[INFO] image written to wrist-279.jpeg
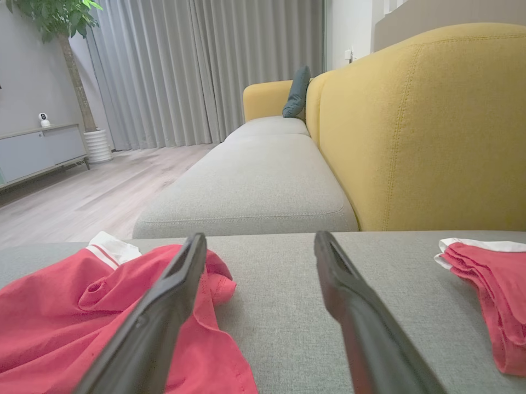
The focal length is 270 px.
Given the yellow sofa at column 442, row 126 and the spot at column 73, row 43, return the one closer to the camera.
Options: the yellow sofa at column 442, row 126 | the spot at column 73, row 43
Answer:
the yellow sofa at column 442, row 126
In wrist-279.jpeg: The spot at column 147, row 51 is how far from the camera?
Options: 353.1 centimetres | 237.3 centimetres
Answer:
353.1 centimetres
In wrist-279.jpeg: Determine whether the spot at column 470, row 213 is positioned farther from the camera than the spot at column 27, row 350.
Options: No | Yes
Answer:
Yes
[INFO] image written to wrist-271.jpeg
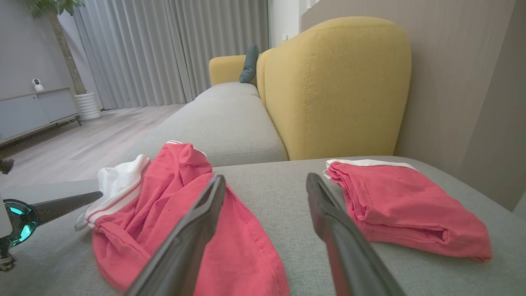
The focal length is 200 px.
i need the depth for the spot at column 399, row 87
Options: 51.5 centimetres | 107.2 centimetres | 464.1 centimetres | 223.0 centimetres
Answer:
51.5 centimetres
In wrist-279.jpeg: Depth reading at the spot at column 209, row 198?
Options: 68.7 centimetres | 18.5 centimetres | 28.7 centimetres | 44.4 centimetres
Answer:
68.7 centimetres
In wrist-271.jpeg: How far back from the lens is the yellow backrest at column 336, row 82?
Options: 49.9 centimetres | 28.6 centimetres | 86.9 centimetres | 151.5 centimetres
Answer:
49.9 centimetres
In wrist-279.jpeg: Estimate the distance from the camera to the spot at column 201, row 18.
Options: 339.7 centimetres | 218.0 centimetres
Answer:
339.7 centimetres
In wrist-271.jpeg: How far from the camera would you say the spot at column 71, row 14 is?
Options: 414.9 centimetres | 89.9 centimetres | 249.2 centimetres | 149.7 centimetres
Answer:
249.2 centimetres
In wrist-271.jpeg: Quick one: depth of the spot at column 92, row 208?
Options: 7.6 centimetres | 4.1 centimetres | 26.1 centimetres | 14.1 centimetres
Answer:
26.1 centimetres
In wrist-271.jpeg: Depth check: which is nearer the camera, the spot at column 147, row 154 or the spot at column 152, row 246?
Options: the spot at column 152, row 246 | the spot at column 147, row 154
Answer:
the spot at column 152, row 246
